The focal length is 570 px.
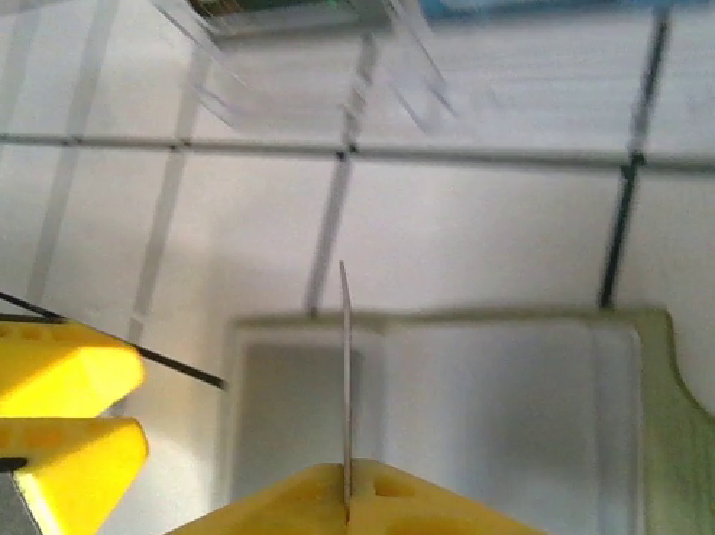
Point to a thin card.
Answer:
(346, 357)

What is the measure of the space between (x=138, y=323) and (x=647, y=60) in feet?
0.75

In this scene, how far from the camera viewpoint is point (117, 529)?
0.821 ft

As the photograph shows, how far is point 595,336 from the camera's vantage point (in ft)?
0.53

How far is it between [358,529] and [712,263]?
0.13m

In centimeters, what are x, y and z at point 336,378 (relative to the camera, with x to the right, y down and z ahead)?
(-0.7, 3.7, 19.2)

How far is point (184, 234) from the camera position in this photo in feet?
0.86

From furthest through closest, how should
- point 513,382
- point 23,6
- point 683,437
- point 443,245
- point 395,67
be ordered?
point 23,6 > point 395,67 > point 443,245 > point 513,382 > point 683,437

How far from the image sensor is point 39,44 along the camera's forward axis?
371 mm

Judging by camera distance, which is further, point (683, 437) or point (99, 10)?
point (99, 10)

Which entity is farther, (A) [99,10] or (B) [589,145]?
(A) [99,10]

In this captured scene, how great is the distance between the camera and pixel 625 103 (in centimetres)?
16.7

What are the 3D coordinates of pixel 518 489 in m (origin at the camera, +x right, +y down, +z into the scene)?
(0.046, 0.063, 0.163)

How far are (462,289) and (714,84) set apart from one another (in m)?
0.09

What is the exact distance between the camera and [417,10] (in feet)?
0.57

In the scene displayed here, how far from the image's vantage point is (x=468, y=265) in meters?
0.18

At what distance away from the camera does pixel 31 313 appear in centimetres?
32.1

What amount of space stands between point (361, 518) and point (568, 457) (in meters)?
0.11
